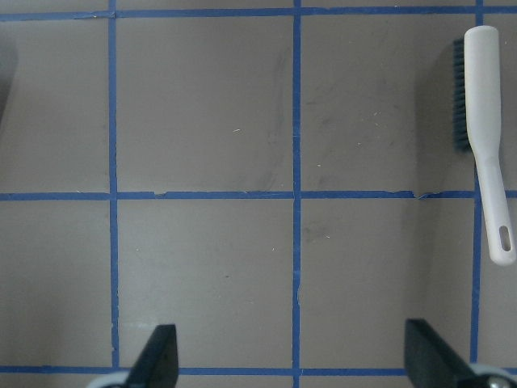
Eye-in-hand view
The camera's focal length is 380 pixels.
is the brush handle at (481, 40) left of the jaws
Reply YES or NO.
NO

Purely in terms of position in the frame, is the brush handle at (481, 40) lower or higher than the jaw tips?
higher

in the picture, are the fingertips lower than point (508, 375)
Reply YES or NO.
NO

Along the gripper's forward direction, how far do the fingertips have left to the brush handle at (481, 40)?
0.297 meters

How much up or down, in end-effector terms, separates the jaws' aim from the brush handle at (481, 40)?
up by 0.208 meters

